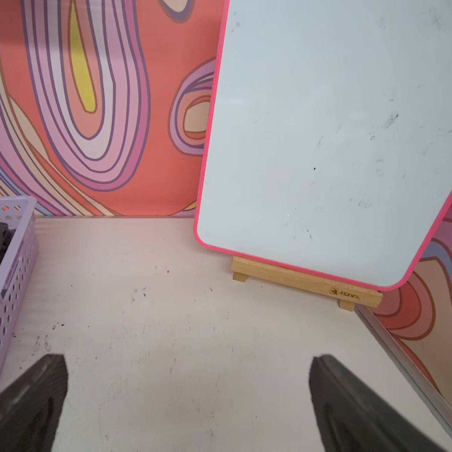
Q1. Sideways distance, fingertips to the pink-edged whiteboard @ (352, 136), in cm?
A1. Maybe 17.2 cm right.

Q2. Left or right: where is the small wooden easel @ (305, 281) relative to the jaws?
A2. Hmm, right.

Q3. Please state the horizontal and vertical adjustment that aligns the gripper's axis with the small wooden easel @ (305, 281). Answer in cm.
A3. It's 14.8 cm right and 13.1 cm down.

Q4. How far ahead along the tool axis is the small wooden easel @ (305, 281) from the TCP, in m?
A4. I'd say 0.217 m.

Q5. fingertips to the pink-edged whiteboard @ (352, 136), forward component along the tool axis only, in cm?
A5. The pink-edged whiteboard @ (352, 136): 23.2 cm.

